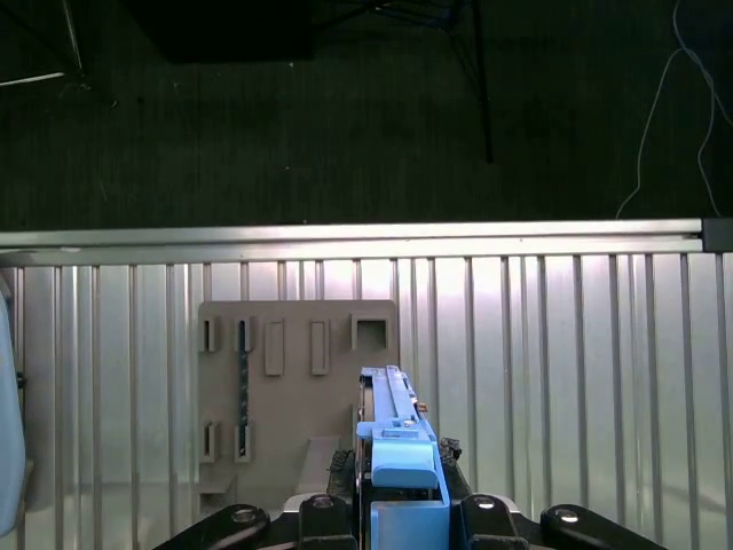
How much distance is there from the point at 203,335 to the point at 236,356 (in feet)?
0.14

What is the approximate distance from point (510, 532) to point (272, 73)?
1.39 metres

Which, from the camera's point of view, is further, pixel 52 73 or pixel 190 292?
pixel 52 73

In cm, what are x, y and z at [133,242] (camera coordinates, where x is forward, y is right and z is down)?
(47.8, -24.5, -4.1)

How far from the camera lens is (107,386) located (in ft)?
1.55

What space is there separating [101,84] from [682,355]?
4.920ft

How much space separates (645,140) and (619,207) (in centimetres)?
22.2

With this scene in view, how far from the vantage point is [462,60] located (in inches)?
51.65

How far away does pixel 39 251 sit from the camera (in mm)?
478

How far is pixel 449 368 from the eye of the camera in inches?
19.02

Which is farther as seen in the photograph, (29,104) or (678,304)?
(29,104)

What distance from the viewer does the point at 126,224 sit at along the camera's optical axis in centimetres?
127.6

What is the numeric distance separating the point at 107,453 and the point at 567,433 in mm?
487

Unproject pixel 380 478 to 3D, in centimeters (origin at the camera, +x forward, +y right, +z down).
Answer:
(12.6, 0.4, 5.5)

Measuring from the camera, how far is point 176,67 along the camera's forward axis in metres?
1.29

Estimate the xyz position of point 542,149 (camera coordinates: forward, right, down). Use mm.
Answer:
(1312, 515, -383)

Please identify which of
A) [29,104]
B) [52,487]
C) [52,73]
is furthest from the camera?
[29,104]

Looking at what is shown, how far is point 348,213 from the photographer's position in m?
1.29

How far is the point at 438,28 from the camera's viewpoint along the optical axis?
1.27 metres

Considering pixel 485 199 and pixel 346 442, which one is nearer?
pixel 346 442

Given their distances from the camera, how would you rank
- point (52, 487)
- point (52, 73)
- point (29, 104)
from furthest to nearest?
1. point (29, 104)
2. point (52, 73)
3. point (52, 487)

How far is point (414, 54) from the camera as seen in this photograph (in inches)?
51.42

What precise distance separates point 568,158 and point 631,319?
0.97 m
